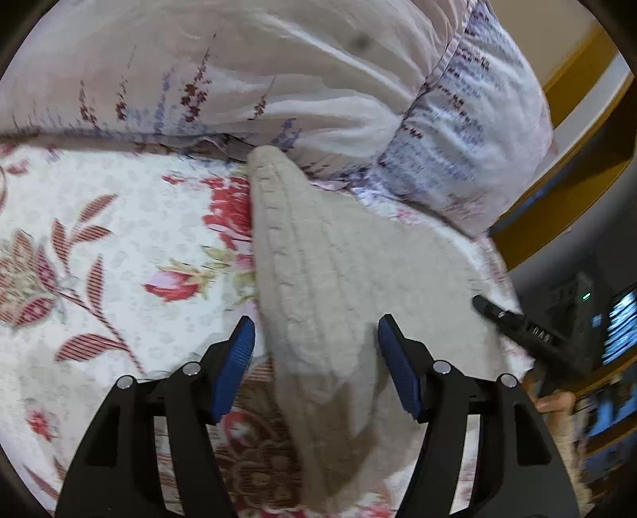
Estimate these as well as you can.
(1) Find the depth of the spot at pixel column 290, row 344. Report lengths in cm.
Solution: 10.9 cm
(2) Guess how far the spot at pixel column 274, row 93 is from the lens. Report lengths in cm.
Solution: 16.5 cm
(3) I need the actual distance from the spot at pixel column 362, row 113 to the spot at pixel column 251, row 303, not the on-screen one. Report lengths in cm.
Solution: 20.5 cm
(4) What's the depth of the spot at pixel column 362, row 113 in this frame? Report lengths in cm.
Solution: 21.1 cm
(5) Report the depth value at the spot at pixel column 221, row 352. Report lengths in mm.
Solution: 86 mm
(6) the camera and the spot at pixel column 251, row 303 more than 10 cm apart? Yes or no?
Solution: yes
